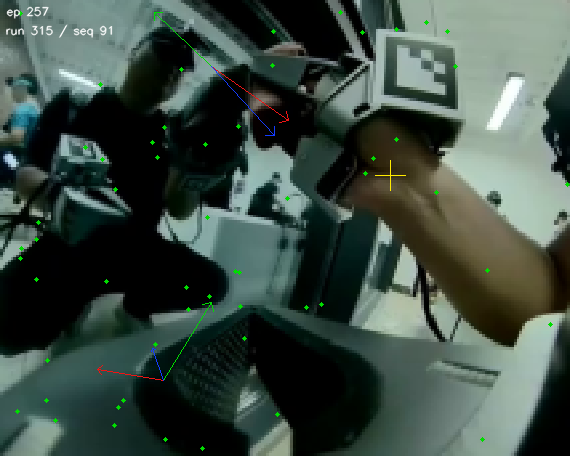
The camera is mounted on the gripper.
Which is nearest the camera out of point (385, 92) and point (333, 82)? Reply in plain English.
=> Point (385, 92), by the look of it.
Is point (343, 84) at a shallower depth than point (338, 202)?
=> yep
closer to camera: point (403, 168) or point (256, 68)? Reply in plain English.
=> Point (403, 168) is the nearer one.
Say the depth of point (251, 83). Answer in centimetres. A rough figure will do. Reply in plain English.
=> 18 cm from the camera.
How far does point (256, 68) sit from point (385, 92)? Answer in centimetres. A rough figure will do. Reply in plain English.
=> Roughly 13 cm.
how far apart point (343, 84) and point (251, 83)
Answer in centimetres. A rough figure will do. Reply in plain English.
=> The distance is about 10 cm.
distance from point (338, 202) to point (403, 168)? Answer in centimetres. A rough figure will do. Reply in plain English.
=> About 6 cm apart.
